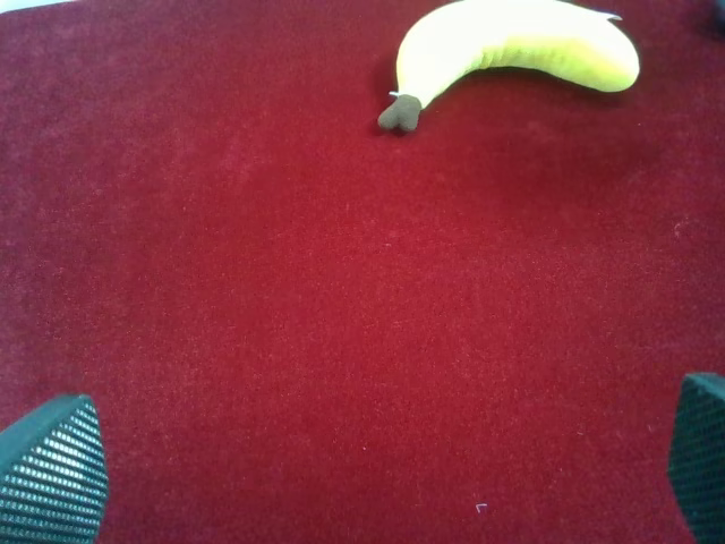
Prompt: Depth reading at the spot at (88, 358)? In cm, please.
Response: 40 centimetres

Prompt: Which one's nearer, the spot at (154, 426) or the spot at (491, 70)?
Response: the spot at (154, 426)

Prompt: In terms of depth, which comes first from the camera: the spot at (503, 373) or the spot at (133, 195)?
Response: the spot at (503, 373)

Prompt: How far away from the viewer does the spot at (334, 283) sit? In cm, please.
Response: 42 centimetres

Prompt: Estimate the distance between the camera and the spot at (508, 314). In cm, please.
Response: 40 centimetres

